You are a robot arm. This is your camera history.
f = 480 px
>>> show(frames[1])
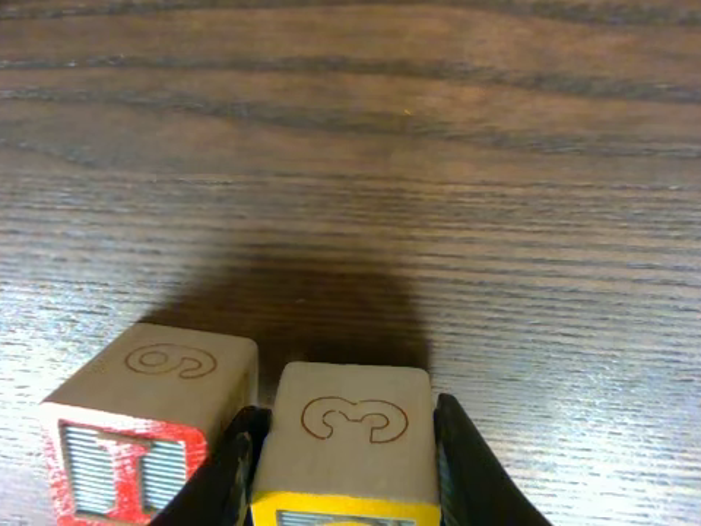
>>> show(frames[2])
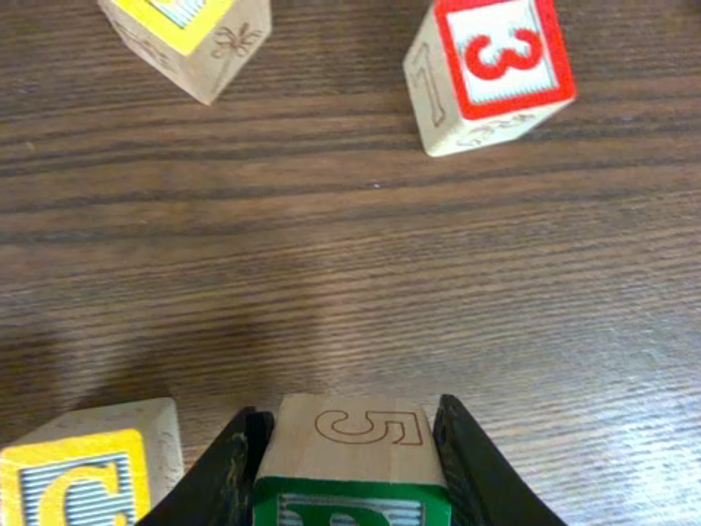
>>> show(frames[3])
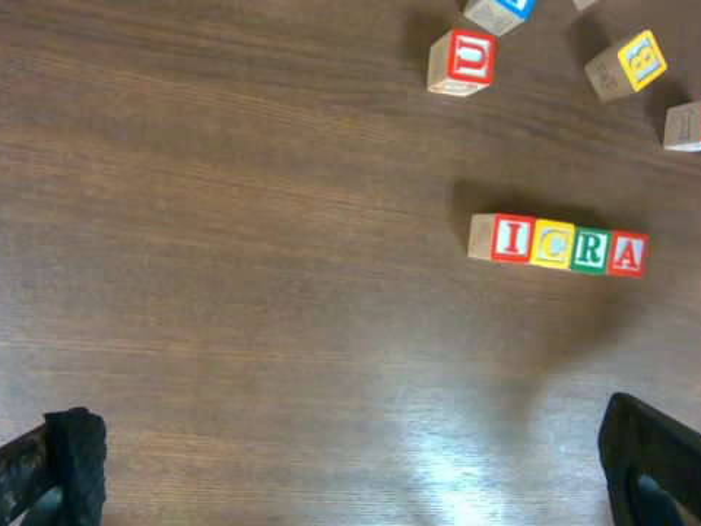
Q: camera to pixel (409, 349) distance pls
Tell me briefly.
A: Pixel (409, 349) appears at a camera distance of 33.1 centimetres.
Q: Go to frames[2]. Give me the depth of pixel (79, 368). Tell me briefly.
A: Pixel (79, 368) appears at a camera distance of 12.5 centimetres.
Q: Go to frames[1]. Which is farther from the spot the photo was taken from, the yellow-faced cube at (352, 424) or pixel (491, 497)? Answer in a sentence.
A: Seen from the camera, of the yellow-faced cube at (352, 424) and pixel (491, 497) the further one is the yellow-faced cube at (352, 424).
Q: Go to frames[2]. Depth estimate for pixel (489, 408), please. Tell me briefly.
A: The camera sees pixel (489, 408) at a depth of 13.8 centimetres.
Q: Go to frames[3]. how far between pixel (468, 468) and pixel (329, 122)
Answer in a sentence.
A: The actual distance between pixel (468, 468) and pixel (329, 122) is close to 26.7 centimetres.
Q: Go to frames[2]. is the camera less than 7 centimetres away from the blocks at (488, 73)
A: Nope
